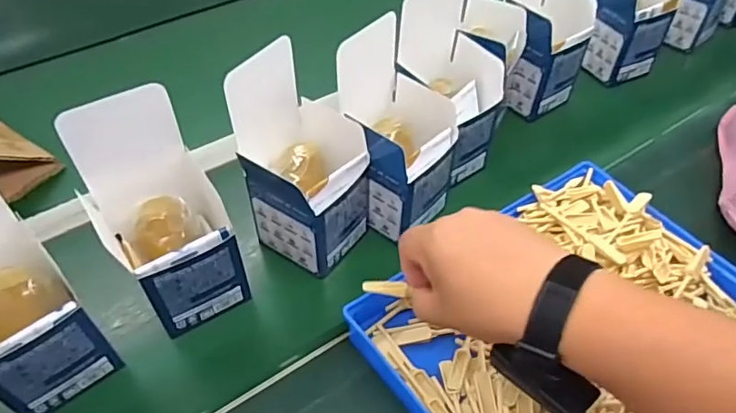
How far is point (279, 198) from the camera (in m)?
0.45
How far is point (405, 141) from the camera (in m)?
0.46
